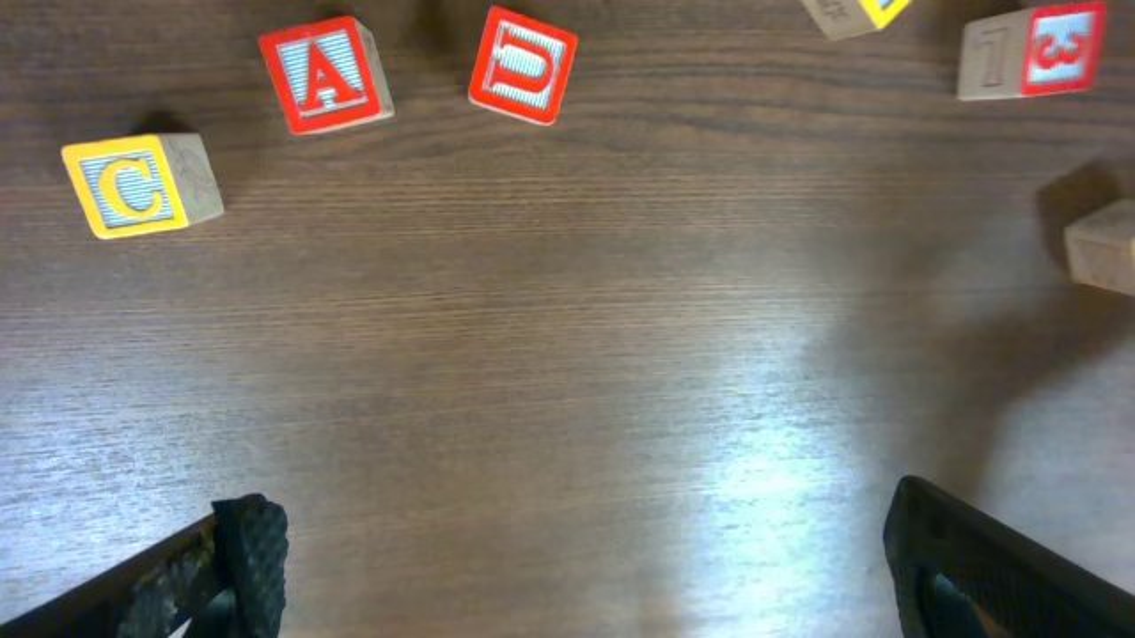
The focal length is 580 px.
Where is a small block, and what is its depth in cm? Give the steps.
Location: (1102, 236)
Opposite edges: (1100, 211), (1100, 286)
Span in pixels = 286 - 211 = 75 px
Physical span ≈ 3.4 cm
Distance = focal length × physical span / span in pixels = 580 × 3.4 / 75 = 26.3 cm
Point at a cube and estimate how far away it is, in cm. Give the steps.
Location: (525, 55)
Opposite edges: (479, 54), (568, 79)
Span in pixels = √((568 - 479)² + (79 - 54)²) = 92 px
Physical span ≈ 3.0 cm
Distance = focal length × physical span / span in pixels = 580 × 3.0 / 92 = 18.9 cm
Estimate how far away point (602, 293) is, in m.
0.248
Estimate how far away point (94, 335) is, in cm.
22.4
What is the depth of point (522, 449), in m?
0.267
